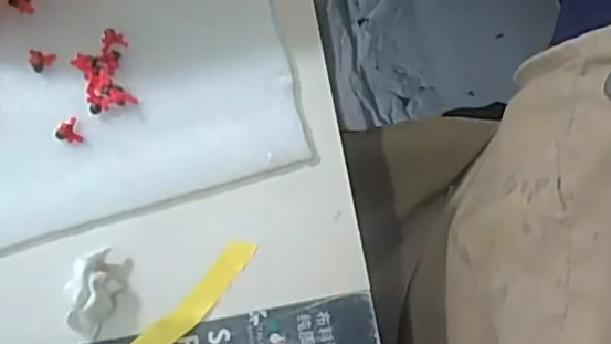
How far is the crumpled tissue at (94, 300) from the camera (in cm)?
35.2
